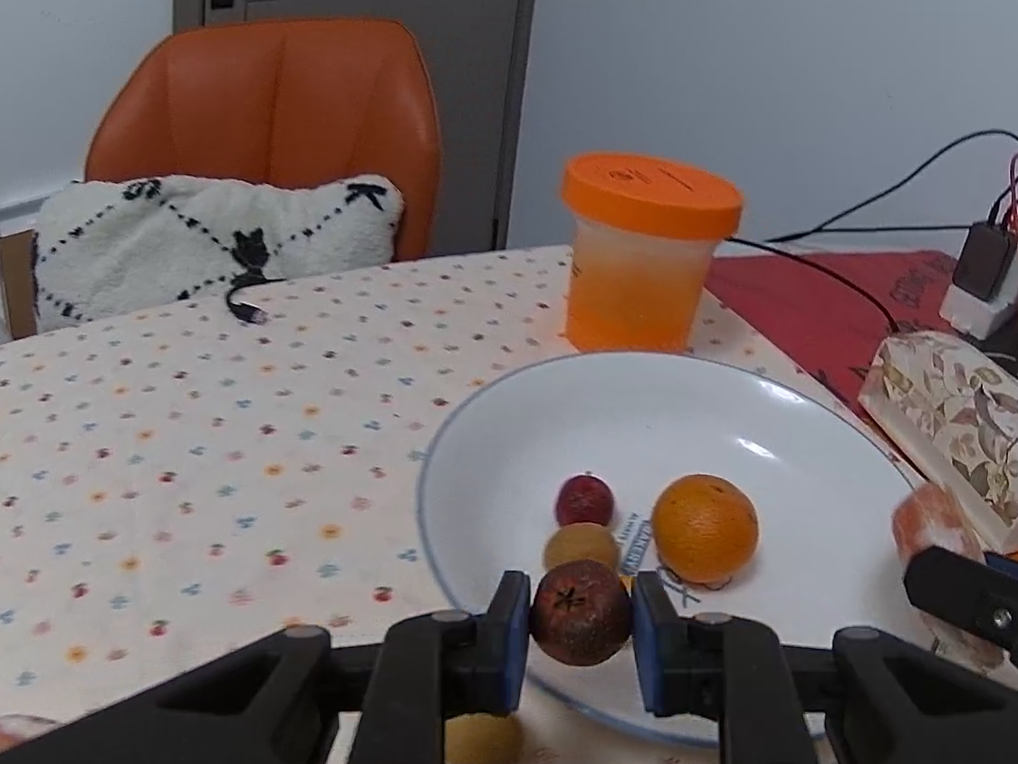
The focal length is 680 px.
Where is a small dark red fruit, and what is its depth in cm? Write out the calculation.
Pixel: (579, 609)
Edge pixels: (580, 559), (580, 665)
Size in the image = 665 − 559 = 106 px
Physical size ≈ 2.3 cm
Distance from the camera = focal length × physical size ÷ size in the image = 680 × 2.3 ÷ 106 = 14.8 cm
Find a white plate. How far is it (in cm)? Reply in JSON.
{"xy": [638, 421], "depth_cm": 30.9}
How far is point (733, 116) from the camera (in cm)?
102.6
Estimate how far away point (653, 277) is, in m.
0.351
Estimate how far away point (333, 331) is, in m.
0.372
